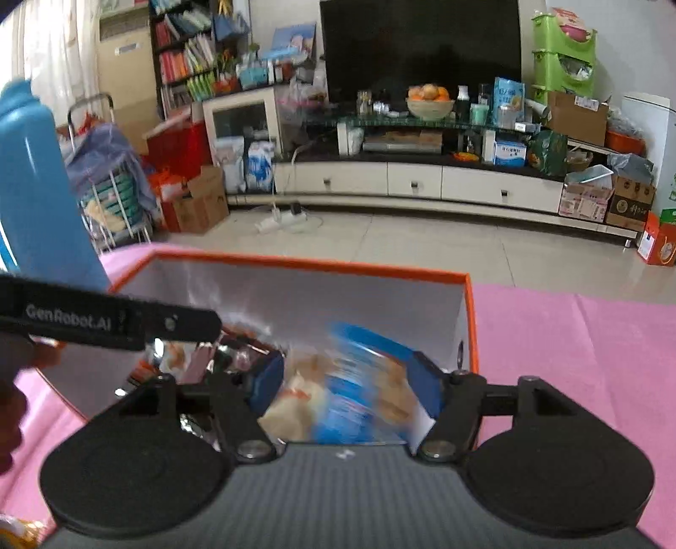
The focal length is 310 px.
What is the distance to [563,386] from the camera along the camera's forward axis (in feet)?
0.71

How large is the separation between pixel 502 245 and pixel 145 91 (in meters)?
2.42

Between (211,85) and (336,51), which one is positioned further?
(211,85)

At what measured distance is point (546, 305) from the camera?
11.89 inches

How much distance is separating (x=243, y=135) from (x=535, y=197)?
58.49 inches

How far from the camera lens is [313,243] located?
1266mm

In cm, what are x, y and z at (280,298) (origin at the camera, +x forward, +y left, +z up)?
(24.1, 5.2, -1.4)

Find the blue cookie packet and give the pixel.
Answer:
[359,380]

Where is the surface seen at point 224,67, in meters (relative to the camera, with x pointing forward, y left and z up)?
(1.437, 0.725, 1.255)

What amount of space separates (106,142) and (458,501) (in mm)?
1717

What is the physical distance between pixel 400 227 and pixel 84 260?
1.19 metres

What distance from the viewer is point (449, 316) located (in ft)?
0.68

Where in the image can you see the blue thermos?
(34, 190)

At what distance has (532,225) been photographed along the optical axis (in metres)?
1.29

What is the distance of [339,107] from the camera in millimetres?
1396

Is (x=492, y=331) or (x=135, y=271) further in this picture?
(x=492, y=331)

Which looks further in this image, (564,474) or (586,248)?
(586,248)

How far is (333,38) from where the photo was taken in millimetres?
1243

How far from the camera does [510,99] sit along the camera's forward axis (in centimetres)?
105.6
